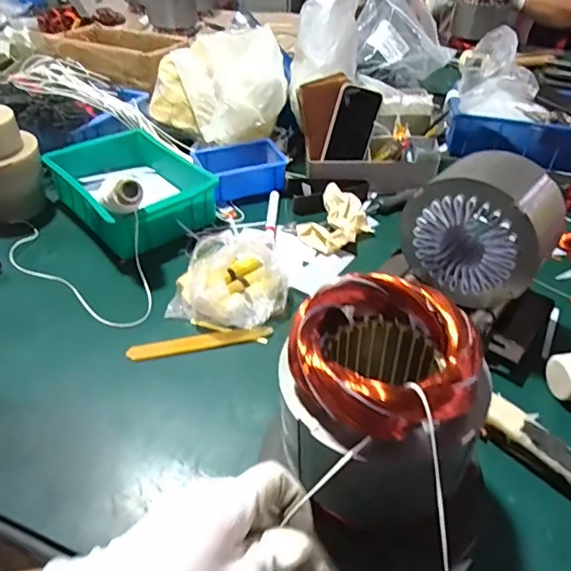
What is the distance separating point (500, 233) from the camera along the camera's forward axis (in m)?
0.499

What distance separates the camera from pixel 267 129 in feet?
2.869

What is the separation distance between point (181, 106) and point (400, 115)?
38.5cm

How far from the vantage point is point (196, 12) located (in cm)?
155.2

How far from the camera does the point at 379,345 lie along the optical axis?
0.413 meters

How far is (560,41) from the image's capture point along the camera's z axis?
1843mm

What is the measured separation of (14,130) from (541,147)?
0.884 m

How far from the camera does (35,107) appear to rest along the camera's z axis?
0.762 meters

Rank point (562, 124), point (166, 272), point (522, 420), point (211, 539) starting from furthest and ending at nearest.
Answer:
1. point (562, 124)
2. point (166, 272)
3. point (522, 420)
4. point (211, 539)

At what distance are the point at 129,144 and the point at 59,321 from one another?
1.223ft

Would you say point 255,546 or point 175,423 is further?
point 175,423

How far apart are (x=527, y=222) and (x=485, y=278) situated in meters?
0.080

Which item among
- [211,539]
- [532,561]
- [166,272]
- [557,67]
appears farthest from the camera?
[557,67]

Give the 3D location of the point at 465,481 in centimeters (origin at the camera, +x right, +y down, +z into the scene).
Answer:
(15.8, 17.2, 43.4)

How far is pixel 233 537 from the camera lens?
11.07 inches

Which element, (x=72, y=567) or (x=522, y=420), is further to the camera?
(x=522, y=420)

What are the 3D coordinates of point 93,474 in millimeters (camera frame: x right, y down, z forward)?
(-182, 180, 469)

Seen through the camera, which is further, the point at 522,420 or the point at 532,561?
the point at 522,420

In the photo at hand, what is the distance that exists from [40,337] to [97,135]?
1.337 feet

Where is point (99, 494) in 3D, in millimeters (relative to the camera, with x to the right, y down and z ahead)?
(-172, 194, 456)

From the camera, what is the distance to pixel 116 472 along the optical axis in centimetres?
47.1

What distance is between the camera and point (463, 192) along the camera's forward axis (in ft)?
1.662

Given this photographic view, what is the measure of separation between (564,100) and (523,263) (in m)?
0.703
